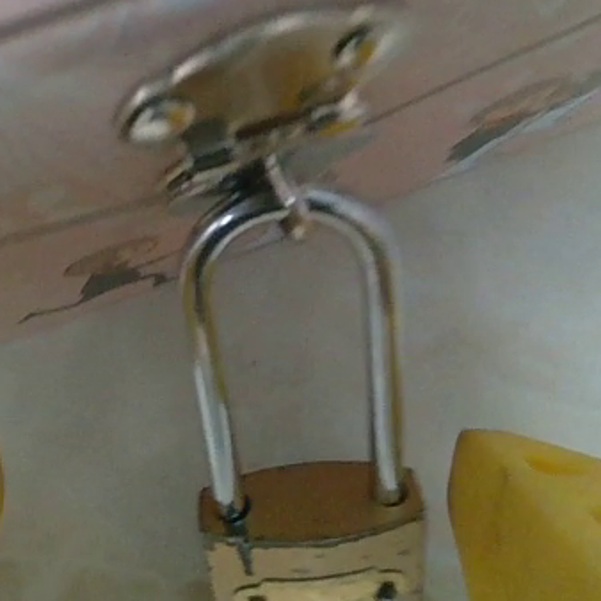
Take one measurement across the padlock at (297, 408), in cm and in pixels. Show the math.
Real size ≈ 2.4 cm
Opposite edges: (202, 416), (399, 401)
Size in the image = √((399 − 202)² + (416 − 401)²) = 198 px
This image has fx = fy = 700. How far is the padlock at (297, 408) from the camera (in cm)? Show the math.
Depth = focal length × real size / size in the image = 700 × 2.4 / 198 = 8.5 cm
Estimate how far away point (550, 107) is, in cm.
10.2
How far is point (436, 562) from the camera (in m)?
0.11
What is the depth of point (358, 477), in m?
0.10
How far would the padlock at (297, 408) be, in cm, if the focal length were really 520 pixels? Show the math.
Depth = focal length × real size / size in the image = 520 × 2.4 / 198 = 6.3 cm
